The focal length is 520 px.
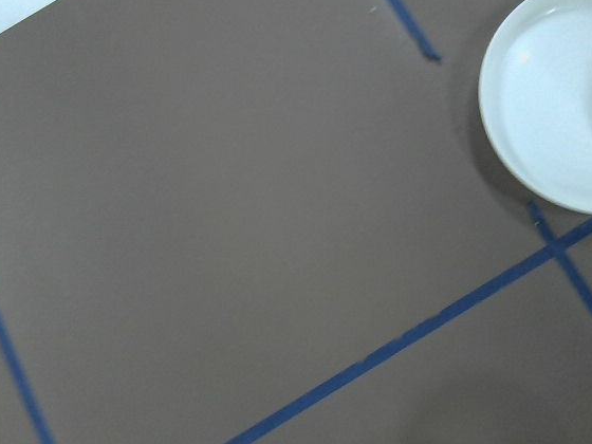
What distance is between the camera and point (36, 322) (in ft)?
1.401

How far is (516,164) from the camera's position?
375mm

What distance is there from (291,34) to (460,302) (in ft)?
0.845

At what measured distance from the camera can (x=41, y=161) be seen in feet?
1.483

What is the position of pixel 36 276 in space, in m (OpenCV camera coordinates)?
(-0.205, 0.043, 0.434)

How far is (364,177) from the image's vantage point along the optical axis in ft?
1.319

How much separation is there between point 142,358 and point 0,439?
0.123 meters

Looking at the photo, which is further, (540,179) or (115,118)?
(115,118)

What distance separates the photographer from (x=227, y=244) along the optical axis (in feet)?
1.348

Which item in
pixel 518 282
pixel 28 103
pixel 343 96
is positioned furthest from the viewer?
pixel 28 103

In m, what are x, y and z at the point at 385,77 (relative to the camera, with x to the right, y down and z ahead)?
(0.072, -0.117, 0.414)

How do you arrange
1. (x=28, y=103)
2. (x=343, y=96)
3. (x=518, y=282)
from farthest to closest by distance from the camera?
(x=28, y=103)
(x=343, y=96)
(x=518, y=282)

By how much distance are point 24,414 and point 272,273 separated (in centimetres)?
21.7

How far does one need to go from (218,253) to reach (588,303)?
0.923 feet

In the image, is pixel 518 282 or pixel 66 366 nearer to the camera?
pixel 518 282

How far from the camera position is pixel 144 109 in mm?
444

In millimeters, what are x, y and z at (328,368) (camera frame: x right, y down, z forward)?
(24, 108, 381)

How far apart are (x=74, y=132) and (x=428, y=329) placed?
1.081 feet

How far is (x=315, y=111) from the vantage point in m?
0.418

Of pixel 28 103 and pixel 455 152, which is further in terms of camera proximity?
pixel 28 103

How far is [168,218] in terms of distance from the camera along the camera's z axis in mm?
423

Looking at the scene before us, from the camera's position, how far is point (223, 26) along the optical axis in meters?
0.447

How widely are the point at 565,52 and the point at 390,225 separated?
19.7cm
